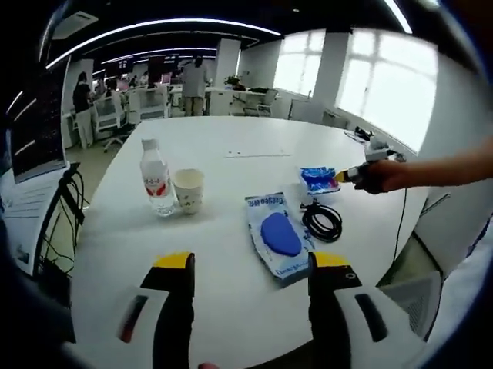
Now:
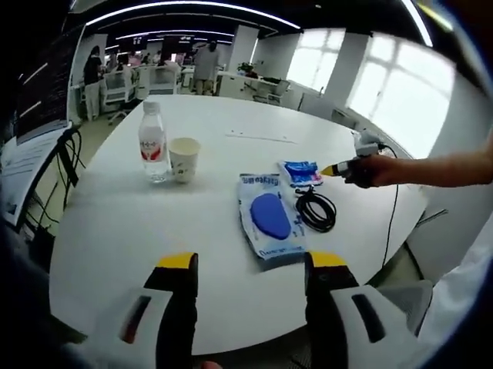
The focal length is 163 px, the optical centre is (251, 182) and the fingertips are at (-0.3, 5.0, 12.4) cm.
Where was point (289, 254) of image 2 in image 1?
[303, 269]
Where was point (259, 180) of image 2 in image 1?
[264, 201]
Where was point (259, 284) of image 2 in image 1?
[275, 301]
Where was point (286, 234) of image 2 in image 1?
[298, 251]
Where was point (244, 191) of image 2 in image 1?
[252, 214]
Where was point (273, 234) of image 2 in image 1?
[285, 252]
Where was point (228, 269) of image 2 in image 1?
[244, 290]
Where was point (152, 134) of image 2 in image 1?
[154, 170]
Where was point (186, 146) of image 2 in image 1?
[190, 179]
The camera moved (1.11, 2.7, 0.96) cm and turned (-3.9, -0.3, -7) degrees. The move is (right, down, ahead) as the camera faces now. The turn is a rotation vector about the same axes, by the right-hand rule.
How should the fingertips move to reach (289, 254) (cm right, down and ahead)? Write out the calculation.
Match in image 1: (303, 269)
Lens distortion: too large to triangulate
Depth by eye ≈ 23.9 cm
Right of the camera ≈ 6.1 cm
Down from the camera ≈ 11.5 cm
Offset = (right, down, depth) − fingertips = (6.1, 11.5, 23.9) − (-0.3, 5.0, 12.4) = (6.4, 6.5, 11.5) cm
Would the fingertips close on that exact spot? no
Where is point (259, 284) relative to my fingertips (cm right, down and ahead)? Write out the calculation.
Match in image 1: (275, 301)
Lens distortion: too large to triangulate
Depth by eye ≈ 21.8 cm
Right of the camera ≈ 1.3 cm
Down from the camera ≈ 15.8 cm
Offset = (right, down, depth) − fingertips = (1.3, 15.8, 21.8) − (-0.3, 5.0, 12.4) = (1.6, 10.8, 9.4) cm
Would the fingertips close on that exact spot? no
